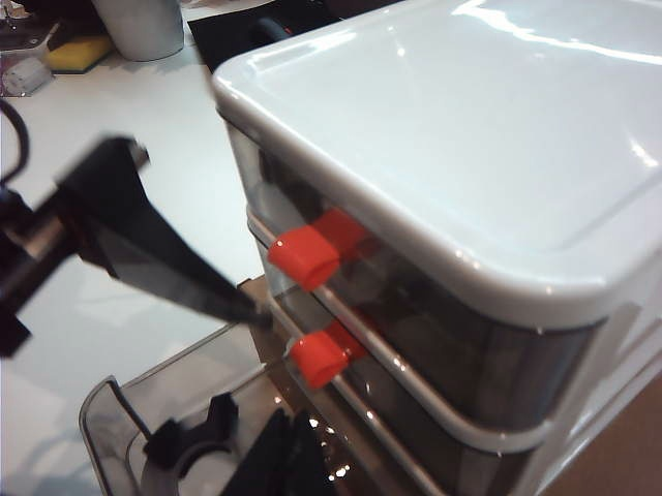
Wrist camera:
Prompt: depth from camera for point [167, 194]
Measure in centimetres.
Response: That's 53.4 cm.

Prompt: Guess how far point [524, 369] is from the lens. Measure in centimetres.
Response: Roughly 9.3 cm.

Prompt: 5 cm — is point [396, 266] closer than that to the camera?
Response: No

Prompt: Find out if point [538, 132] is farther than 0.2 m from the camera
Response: No

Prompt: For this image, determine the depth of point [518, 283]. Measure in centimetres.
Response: I'd estimate 7.9 cm.

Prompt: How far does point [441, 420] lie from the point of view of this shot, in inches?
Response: Depth: 4.6 in.

